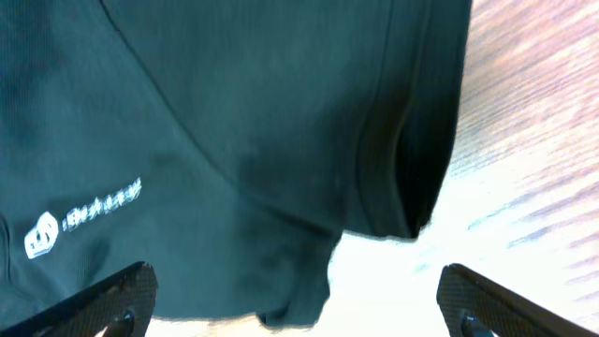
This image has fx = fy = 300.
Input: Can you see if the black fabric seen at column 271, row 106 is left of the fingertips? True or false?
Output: True.
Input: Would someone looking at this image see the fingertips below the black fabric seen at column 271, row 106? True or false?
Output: True.
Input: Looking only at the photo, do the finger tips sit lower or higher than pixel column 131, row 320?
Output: Higher.
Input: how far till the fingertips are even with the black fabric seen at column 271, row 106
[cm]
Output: 7.2cm.
